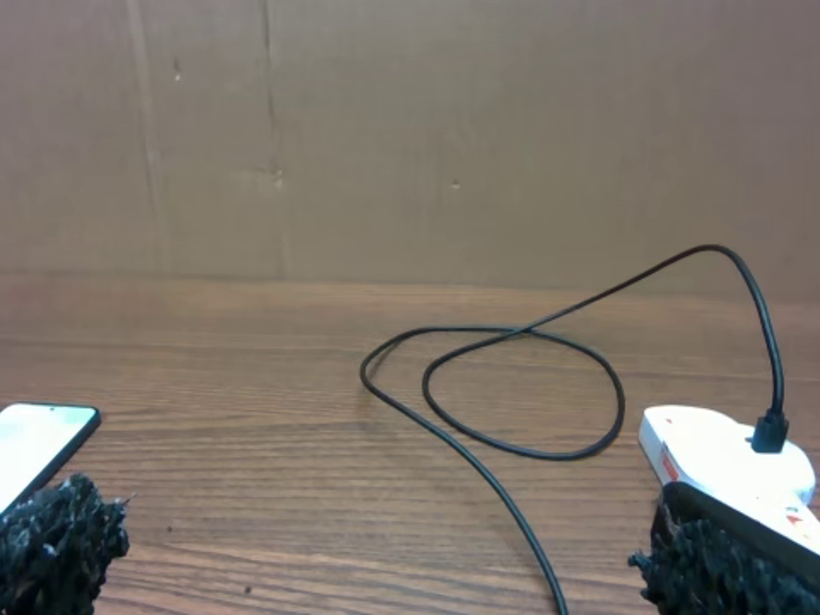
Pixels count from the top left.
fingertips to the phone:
374 millimeters
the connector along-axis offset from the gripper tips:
167 millimeters
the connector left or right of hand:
Right
